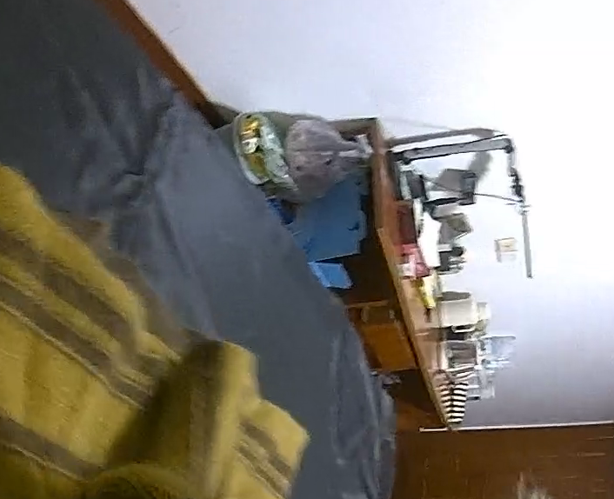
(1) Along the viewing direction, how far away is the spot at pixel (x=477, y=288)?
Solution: 2.45 meters
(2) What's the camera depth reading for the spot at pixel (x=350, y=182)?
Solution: 1.72 meters
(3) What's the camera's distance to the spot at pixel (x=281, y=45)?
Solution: 1.47 meters
